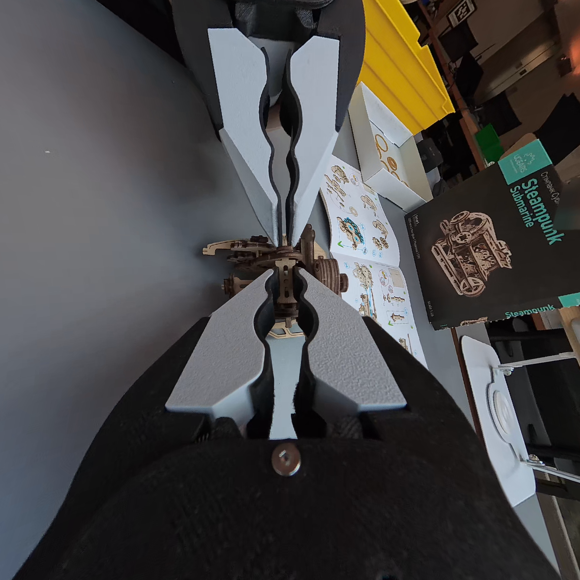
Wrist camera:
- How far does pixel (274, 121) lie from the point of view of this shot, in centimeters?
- 17.5 centimeters.
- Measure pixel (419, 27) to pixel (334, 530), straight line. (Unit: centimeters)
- 486.8 centimeters.
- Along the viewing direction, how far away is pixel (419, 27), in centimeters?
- 311.4 centimeters.
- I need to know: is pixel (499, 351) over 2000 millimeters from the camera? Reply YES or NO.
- NO.
